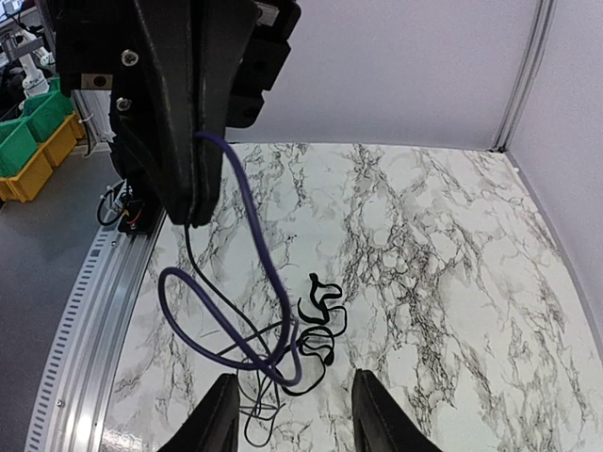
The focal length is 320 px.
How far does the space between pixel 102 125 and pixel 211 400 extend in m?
0.821

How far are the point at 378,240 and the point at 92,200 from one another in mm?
550

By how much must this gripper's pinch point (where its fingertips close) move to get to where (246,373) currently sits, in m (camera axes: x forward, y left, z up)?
(0.264, 0.057, -0.127)

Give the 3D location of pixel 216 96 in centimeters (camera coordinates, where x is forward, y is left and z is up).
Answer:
(8.4, 2.1, 3.5)

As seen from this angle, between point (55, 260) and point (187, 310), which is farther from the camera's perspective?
point (55, 260)

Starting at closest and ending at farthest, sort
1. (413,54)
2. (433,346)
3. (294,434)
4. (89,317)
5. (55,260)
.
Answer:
(294,434) < (433,346) < (89,317) < (55,260) < (413,54)

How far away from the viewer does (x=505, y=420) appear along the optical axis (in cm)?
28.8

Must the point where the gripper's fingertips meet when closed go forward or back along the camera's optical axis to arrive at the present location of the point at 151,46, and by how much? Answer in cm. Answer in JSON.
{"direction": "back", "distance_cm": 1.7}

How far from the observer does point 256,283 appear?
442 mm

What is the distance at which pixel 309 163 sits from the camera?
0.614 m

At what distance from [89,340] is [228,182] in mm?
361

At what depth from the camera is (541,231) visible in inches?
18.93

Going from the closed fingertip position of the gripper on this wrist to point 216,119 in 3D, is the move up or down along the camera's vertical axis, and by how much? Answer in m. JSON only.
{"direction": "up", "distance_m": 0.080}

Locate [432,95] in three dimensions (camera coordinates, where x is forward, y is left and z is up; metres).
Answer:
(0.625, -0.303, 0.277)

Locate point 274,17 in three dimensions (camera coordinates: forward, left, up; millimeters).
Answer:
(125, 8, 91)

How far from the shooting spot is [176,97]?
78 mm

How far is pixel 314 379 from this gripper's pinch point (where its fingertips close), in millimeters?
288

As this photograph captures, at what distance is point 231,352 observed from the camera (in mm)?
374

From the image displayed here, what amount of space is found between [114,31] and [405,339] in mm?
415

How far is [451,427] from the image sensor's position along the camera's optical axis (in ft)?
0.971

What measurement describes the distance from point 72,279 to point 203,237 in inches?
9.58

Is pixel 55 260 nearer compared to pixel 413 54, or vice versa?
pixel 55 260

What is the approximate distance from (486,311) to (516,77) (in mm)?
536

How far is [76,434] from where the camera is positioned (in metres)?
0.288

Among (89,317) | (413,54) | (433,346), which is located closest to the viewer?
(433,346)

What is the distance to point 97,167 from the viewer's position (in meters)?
0.646
